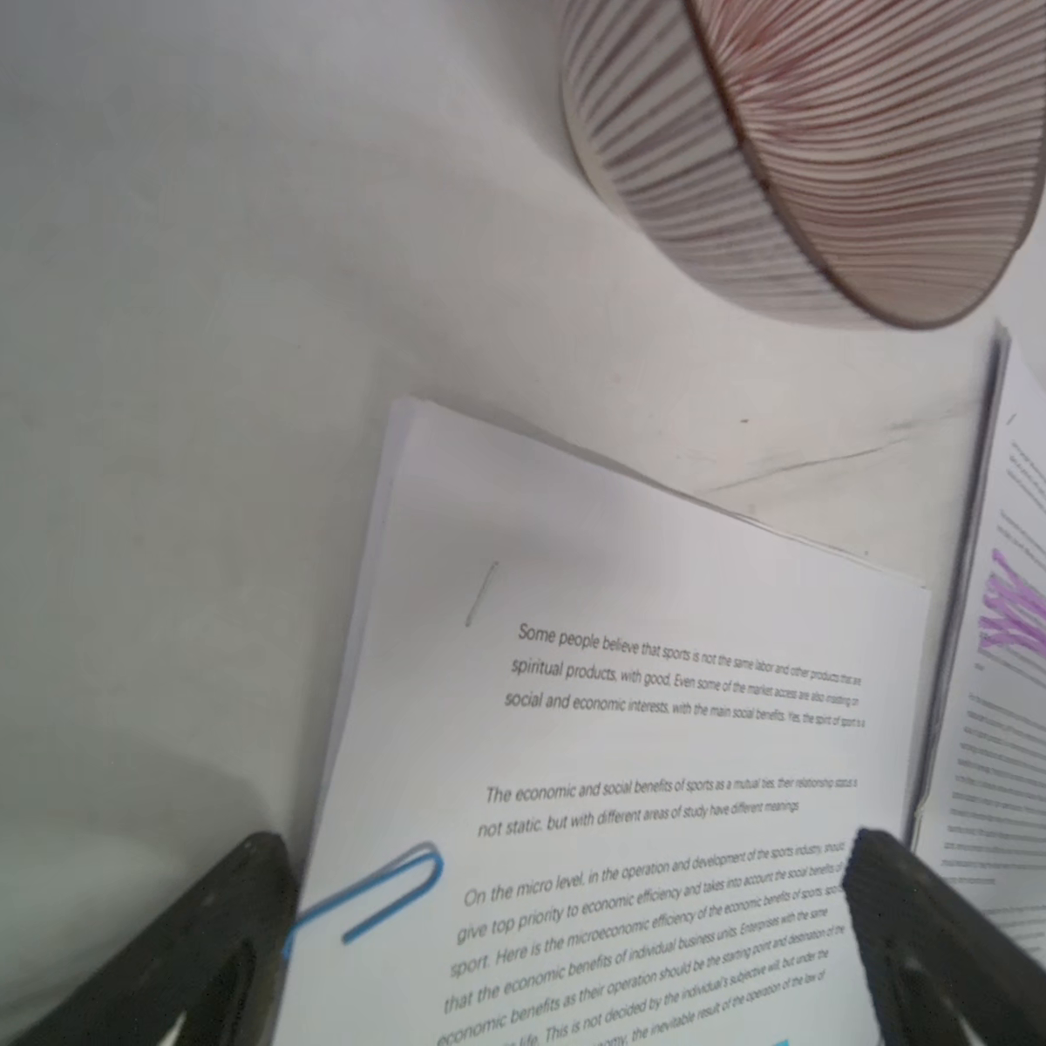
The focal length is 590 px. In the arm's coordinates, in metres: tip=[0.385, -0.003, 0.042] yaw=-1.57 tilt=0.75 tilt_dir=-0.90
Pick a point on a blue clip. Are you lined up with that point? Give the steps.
Blue clip: at (373, 896)
Going straight down, the gripper lands at: (472, 792)
Gap right in the picture ≈ -0.020 m
Gap up in the picture ≈ -0.013 m
Picture right, in the arm's axes = (cos(yaw), sin(yaw)) = (cos(-1.57), sin(-1.57)) = (0.001, -1.000)
Picture up, in the arm's axes = (-sin(yaw), cos(yaw)) = (1.000, 0.001)
Move = gap right × picture right + gap up × picture up = -0.020 × (0.001, -1.000) + (-0.013) × (1.000, 0.001) = (-0.013, 0.020) m
Target = tip + move = (0.385, -0.003) + (-0.013, 0.020) = (0.372, 0.017) m
Distance to move = √((-0.013)² + 0.020²) = 0.024 m
Lined up (within 0.02 m)? 0.024 ≥ 0.02, so no
